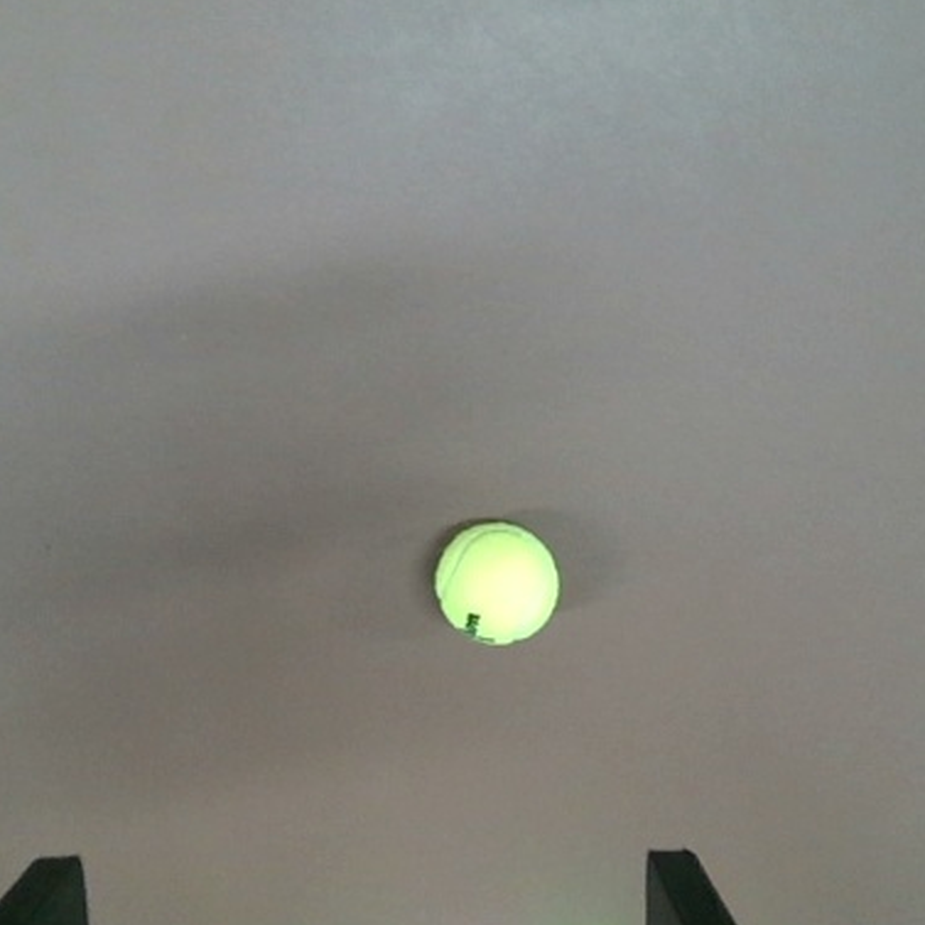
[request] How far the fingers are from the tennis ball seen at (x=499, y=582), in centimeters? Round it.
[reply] 34 centimetres.
